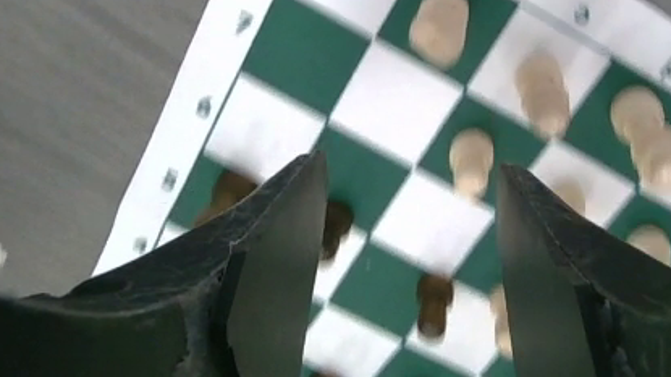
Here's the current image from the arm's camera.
Distance from the fingertips to the board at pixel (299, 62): 9 centimeters.
